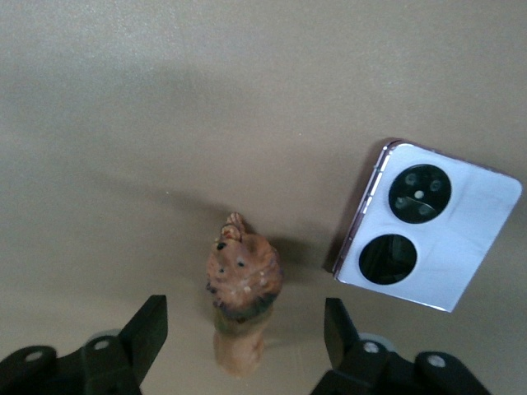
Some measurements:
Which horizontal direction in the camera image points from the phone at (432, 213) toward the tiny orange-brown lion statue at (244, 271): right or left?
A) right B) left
B
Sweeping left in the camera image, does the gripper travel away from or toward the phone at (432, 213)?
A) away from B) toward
A
